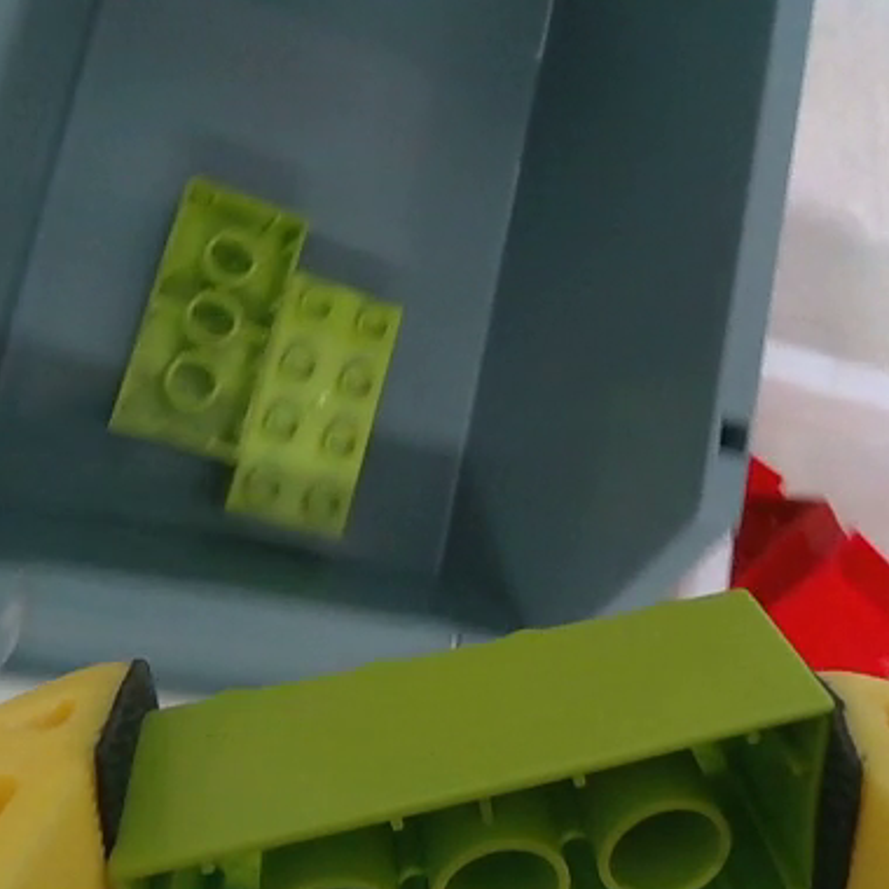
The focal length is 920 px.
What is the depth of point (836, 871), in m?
0.065
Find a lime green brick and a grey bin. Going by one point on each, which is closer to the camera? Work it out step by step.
Lime green brick: pixel (316, 394), depth ≈ 24.0 cm
Grey bin: pixel (499, 47), depth ≈ 29.1 cm
Comparison: 24.0 < 29.1
Answer: lime green brick
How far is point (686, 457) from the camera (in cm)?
18.8
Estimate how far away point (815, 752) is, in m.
0.072
